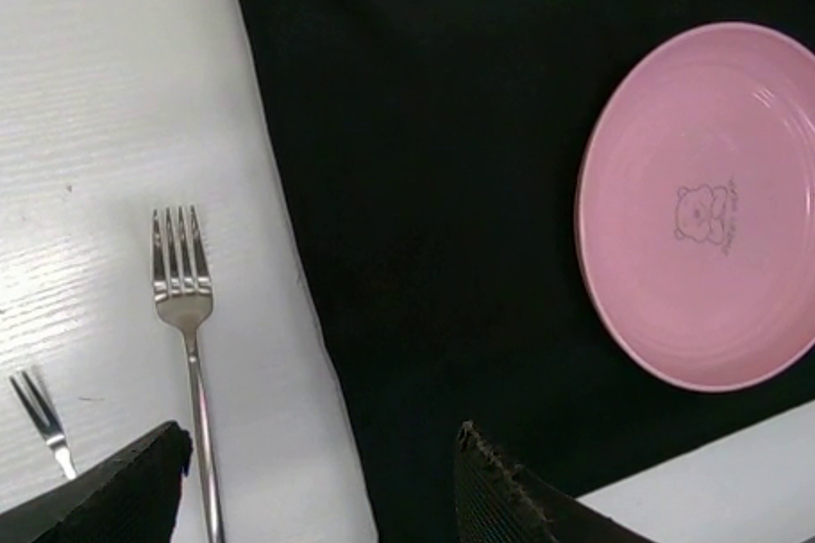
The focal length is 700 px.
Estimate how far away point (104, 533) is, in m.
0.10
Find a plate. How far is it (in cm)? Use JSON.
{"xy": [719, 208], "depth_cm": 40.7}
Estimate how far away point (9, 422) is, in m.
0.32
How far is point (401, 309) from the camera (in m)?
0.36
